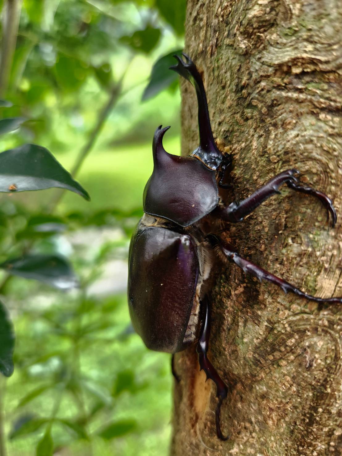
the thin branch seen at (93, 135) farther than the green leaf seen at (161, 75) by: 43 millimetres
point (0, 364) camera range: 104 millimetres
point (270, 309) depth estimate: 101 millimetres
